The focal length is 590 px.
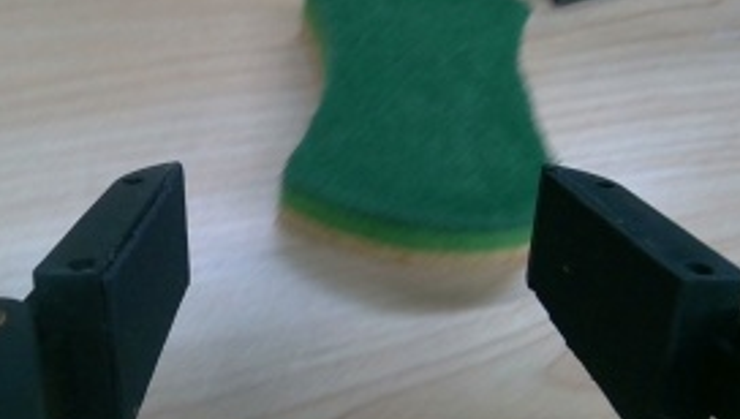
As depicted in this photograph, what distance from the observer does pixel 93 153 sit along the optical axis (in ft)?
0.566

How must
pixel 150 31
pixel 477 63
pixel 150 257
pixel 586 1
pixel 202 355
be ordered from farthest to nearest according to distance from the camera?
pixel 586 1 > pixel 150 31 > pixel 477 63 > pixel 202 355 > pixel 150 257

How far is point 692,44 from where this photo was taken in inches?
9.68

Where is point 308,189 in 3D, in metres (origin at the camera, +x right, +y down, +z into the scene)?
(-0.016, -0.005, 0.153)

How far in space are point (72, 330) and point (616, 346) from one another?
0.232 ft

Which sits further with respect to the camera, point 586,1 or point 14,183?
point 586,1

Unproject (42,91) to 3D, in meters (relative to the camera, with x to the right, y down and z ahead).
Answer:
(-0.107, -0.038, 0.180)

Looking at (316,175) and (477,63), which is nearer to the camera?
(316,175)

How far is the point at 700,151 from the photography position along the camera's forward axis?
217mm

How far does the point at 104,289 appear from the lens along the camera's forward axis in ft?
0.219

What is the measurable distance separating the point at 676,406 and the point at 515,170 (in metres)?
0.090

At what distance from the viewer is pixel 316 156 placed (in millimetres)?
156

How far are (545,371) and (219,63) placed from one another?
5.52 inches

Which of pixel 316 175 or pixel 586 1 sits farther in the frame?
pixel 586 1

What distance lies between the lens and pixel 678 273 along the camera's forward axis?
0.074m

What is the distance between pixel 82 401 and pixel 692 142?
21.4 centimetres

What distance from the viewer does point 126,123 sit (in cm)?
18.0

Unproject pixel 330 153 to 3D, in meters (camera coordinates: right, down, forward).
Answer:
(-0.011, -0.015, 0.156)

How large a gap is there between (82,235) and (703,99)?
0.229 metres

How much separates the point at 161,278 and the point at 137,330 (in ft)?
0.039

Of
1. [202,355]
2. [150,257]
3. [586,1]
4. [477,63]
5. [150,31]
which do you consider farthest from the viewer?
[586,1]

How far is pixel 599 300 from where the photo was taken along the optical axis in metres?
0.088

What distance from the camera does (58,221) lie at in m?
0.160
